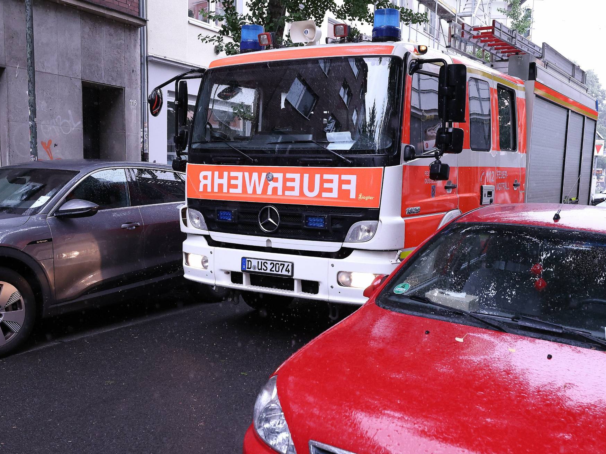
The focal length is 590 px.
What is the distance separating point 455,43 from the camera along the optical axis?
8.53 m

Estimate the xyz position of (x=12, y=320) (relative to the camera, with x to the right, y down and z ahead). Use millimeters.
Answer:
(-2403, 774, 4816)

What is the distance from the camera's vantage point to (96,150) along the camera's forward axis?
1446cm

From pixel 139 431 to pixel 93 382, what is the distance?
97 cm

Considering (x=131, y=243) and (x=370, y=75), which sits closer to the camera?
(x=370, y=75)

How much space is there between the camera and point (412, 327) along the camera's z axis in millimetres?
2758

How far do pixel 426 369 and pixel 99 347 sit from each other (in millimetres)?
3655

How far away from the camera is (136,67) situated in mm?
14009

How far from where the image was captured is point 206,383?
14.2ft

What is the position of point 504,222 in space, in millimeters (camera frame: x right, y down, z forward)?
(1138, -27, 3362)

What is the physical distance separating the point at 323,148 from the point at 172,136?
40.6 feet

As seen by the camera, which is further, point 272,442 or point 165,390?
point 165,390

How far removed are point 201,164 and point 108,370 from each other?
2.03m

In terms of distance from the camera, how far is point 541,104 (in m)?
8.16

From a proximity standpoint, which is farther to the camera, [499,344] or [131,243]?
[131,243]

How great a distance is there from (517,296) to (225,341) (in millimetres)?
3122

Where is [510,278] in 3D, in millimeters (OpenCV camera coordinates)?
(1054, 262, 3026)

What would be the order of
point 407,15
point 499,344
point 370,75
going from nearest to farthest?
point 499,344, point 370,75, point 407,15

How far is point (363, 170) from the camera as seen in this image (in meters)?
4.73

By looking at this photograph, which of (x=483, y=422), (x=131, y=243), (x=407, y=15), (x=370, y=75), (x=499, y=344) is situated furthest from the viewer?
(x=407, y=15)

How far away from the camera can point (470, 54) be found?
28.1ft

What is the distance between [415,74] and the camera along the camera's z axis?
501cm

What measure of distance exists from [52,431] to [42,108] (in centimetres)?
969
